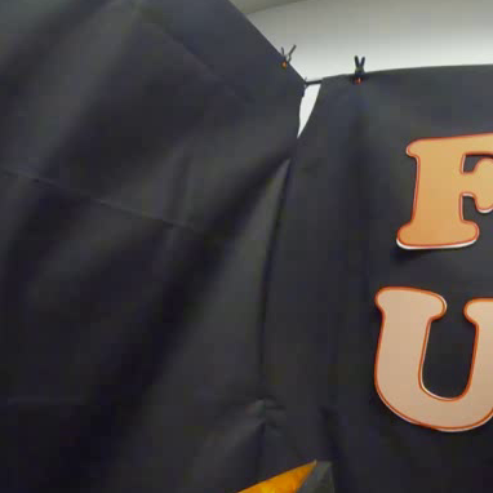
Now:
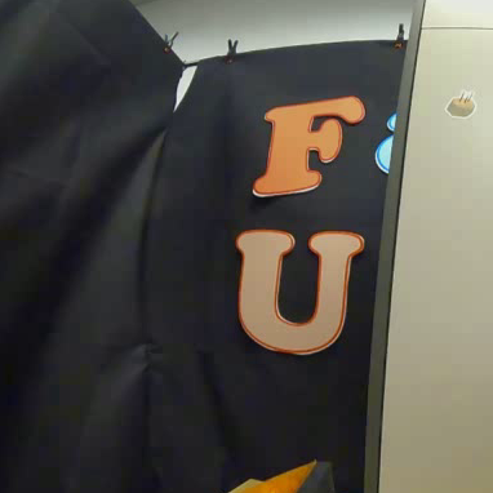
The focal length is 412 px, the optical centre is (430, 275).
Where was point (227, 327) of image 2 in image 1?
[360, 391]
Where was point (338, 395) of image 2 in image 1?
[486, 478]
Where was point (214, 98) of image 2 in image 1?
[344, 124]
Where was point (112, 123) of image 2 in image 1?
[225, 150]
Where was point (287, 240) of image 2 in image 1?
[437, 303]
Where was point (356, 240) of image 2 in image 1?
out of view
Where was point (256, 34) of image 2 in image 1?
[385, 51]
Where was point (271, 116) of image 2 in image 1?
[414, 150]
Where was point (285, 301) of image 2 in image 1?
[432, 372]
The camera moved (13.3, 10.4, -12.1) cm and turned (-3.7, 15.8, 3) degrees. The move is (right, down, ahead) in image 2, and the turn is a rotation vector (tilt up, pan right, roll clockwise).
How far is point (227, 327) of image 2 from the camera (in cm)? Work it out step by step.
Match in image 1: (360, 391)
Lens distortion: too large to triangulate
Depth ≈ 96.0 cm
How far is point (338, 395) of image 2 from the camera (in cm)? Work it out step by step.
Match in image 1: (486, 478)
Lens distortion: too large to triangulate
Depth ≈ 93.4 cm
